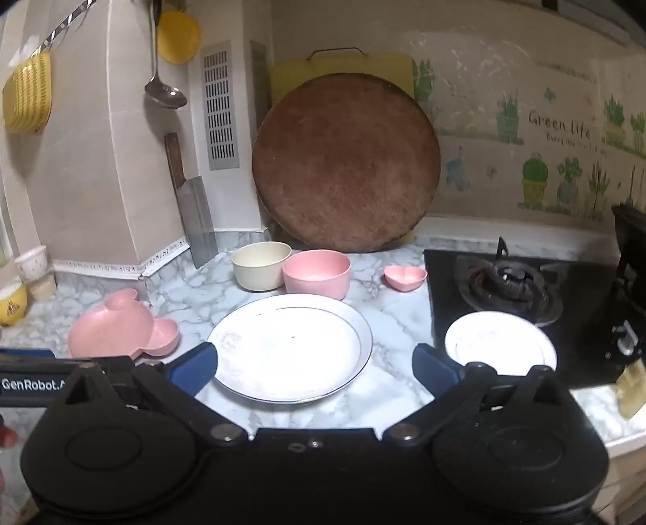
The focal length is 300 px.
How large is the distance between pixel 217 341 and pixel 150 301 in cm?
23.5

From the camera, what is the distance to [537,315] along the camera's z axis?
0.346 metres

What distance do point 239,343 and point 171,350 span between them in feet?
0.354

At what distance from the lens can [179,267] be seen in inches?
23.32

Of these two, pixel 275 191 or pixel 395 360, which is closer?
pixel 395 360

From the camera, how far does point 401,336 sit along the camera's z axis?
397mm

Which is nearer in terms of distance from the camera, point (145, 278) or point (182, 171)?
point (145, 278)

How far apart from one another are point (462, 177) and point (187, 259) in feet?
2.177

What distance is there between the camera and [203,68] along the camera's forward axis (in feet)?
1.700

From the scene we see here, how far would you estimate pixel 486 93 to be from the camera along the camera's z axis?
522mm

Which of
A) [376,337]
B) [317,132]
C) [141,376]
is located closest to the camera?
[141,376]

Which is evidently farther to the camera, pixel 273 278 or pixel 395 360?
pixel 273 278

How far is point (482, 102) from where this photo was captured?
0.536 meters

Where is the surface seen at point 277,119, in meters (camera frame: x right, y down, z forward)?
(-0.078, -0.303, 0.529)

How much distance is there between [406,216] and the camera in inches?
23.40

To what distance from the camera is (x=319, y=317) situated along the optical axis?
0.419m

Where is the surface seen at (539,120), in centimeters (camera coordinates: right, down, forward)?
(53.5, -37.0, 50.5)

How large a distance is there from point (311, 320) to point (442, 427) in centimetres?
36.2

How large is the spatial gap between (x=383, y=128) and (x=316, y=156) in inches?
5.63

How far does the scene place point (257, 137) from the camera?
1.806 feet

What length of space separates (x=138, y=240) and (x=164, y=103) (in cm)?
25.9

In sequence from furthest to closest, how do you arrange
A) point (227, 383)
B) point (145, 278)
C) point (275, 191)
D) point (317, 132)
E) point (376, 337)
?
point (275, 191) → point (317, 132) → point (145, 278) → point (376, 337) → point (227, 383)

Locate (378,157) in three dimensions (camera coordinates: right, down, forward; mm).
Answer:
(117, -226, 543)
